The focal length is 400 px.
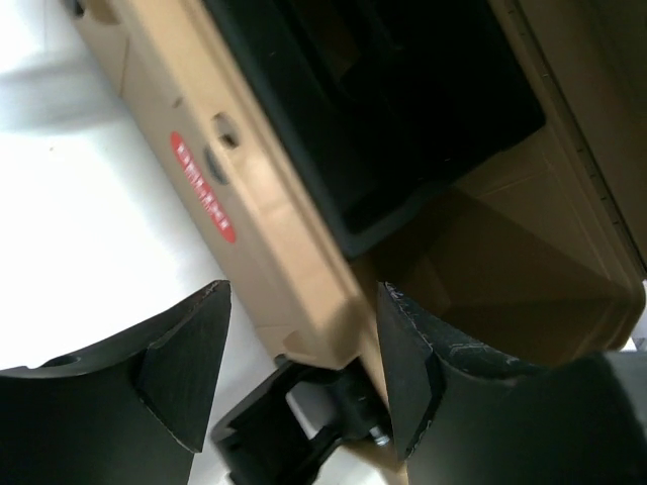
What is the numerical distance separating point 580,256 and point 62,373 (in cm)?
31.3

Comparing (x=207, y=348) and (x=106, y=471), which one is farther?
(x=207, y=348)

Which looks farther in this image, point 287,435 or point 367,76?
point 367,76

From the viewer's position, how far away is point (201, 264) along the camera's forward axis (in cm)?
31.0

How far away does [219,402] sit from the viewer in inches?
11.67

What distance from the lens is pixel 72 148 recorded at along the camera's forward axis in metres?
0.281

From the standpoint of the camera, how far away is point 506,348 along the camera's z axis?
285 millimetres

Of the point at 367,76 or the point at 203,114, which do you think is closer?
the point at 203,114

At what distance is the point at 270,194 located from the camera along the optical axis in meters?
0.152

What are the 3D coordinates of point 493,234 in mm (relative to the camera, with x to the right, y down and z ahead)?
(144, -9, 319)

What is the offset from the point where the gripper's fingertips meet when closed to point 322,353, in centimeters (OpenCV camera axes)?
(0.8, 2.6, 0.9)

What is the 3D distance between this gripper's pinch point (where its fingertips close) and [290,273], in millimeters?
8

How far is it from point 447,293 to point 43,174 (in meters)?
0.345

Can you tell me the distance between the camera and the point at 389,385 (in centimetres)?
11.9

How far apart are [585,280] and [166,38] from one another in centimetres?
30.0

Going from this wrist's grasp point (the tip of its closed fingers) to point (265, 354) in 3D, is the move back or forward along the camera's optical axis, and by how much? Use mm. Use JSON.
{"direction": "forward", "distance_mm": 170}

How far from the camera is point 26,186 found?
10.35 inches

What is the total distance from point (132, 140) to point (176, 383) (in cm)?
25.9

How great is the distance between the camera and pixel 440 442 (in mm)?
71

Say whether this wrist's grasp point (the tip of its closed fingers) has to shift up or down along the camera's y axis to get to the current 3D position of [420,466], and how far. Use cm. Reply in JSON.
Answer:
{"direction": "down", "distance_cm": 3.1}

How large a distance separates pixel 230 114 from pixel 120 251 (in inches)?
7.10

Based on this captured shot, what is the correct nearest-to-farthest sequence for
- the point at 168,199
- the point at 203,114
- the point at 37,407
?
the point at 37,407 < the point at 203,114 < the point at 168,199

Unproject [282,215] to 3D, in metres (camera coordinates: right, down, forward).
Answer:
(-0.013, -0.012, 0.153)

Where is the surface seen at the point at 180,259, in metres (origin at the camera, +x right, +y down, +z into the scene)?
(-0.103, 0.010, 0.303)

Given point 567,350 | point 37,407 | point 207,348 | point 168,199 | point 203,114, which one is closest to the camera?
point 37,407

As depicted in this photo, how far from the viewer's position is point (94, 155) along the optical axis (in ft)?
0.942

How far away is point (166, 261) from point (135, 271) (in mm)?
22
